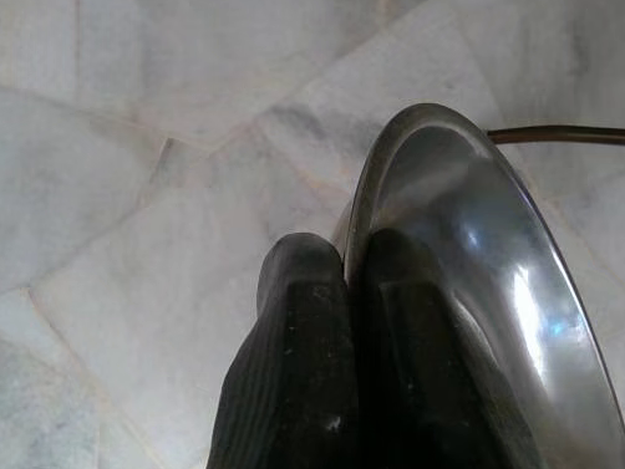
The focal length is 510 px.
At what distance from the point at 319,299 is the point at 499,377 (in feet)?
0.08

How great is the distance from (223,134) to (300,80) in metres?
0.15

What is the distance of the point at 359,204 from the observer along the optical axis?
0.335 feet

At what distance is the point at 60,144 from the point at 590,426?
748mm

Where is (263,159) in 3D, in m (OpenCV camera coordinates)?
(-0.072, -0.109, 0.731)

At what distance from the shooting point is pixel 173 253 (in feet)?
2.30

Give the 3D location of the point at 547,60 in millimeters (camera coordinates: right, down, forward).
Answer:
(390, -290, 827)

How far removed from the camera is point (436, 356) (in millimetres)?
63

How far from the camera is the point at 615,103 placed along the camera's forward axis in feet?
2.69

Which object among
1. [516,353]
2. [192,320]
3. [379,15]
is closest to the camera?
[516,353]

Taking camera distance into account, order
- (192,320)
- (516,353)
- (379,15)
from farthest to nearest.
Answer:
1. (379,15)
2. (192,320)
3. (516,353)

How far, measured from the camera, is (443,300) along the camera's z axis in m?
0.07

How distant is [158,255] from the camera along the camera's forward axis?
27.50 inches

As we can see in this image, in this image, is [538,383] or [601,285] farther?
[601,285]

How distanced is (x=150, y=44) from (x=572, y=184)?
0.69m

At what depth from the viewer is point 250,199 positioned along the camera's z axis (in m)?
0.72

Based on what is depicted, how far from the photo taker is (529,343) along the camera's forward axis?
215 mm

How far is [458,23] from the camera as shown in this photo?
820mm

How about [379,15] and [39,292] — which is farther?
[379,15]

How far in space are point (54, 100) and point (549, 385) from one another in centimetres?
77.8

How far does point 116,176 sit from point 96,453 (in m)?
0.38

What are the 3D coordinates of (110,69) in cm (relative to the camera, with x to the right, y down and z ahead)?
(-31.3, -25.6, 76.7)
